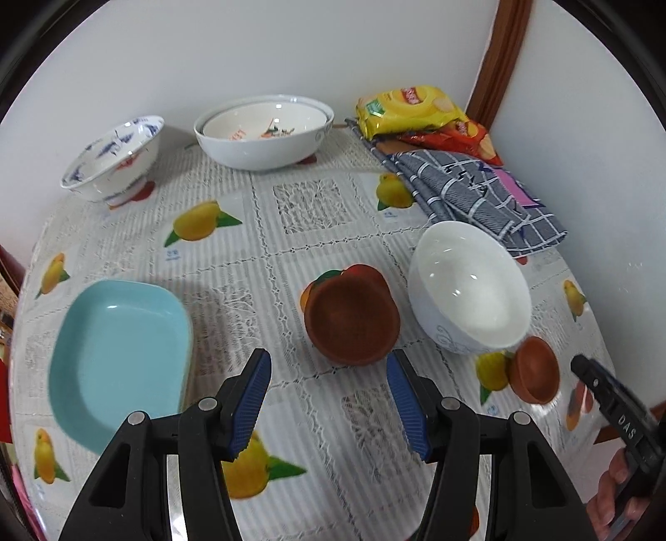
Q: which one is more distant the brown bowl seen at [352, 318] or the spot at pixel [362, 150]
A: the spot at pixel [362, 150]
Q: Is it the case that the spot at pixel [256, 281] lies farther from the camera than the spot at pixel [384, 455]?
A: yes
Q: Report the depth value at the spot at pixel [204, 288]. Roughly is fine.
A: 21 centimetres
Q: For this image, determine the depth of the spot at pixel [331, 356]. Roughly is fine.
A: 17 centimetres
